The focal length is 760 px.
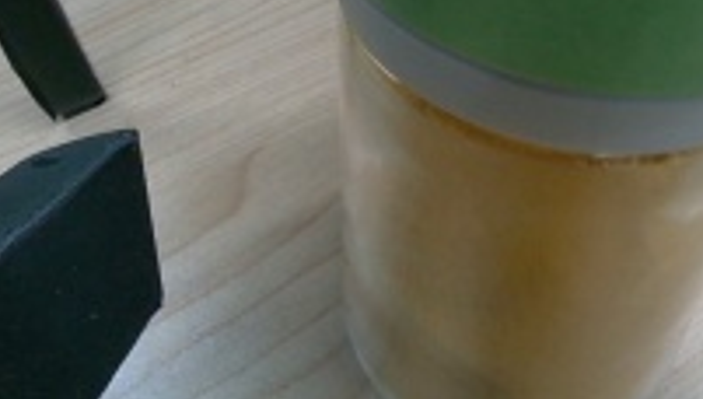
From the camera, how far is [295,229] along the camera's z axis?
167mm

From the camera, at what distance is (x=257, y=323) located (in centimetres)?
15.7

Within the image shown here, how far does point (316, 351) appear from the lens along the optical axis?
0.506 ft

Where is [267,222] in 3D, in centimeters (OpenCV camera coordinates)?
(-1.7, 0.5, 16.8)

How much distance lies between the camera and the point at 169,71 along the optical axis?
7.50 inches

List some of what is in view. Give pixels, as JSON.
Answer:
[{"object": "green-lidded jar", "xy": [536, 222]}]

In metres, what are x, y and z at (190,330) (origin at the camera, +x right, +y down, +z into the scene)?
(-0.031, 0.026, 0.158)

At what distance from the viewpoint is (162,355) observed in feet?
0.513

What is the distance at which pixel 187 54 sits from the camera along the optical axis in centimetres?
19.3

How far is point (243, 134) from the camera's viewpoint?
179 millimetres

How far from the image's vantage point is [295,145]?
17.7 cm
